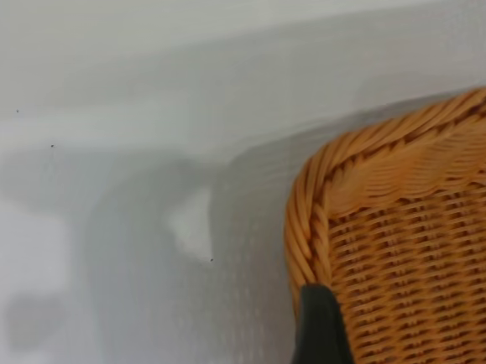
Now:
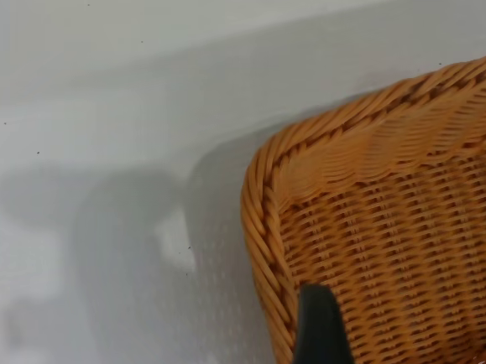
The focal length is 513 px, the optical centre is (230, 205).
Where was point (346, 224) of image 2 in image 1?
[386, 244]
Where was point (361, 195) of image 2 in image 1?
[403, 212]
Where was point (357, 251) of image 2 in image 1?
[397, 274]
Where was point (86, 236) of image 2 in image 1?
[100, 242]
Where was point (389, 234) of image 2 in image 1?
[431, 257]
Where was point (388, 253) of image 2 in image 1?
[429, 279]
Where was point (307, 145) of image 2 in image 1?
[364, 157]
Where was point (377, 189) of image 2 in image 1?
[421, 207]
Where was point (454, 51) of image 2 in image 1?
out of view
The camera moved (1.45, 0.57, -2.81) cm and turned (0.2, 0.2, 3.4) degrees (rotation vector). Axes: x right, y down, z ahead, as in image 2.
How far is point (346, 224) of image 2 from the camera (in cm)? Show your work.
Same point in image 1: (386, 244)
Lens distortion: small
Corrected for the turn = (386, 244) rotated by (-0.2, -0.2, -3.4) degrees = (386, 236)
Disparity in x = 386 - 346 = 40 px
Pixels from centre = 386 - 230 = 156 px
Depth = (focal length · move right - pixels from centre · move ahead) / disparity = (513 · 1.45 - 156 · (-2.81)) / 40 = (743.85 - (-438.36)) / 40 = 1182.21 / 40 = 29.6 cm
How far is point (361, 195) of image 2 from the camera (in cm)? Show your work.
Same point in image 1: (403, 212)
Lens distortion: small
Corrected for the turn = (403, 212) rotated by (-0.2, -0.2, -3.4) degrees = (401, 204)
Disparity in x = 401 - 361 = 40 px
Pixels from centre = 401 - 230 = 171 px
Depth = (focal length · move right - pixels from centre · move ahead) / disparity = (513 · 1.45 - 171 · (-2.81)) / 40 = (743.85 - (-480.51)) / 40 = 1224.36 / 40 = 30.6 cm
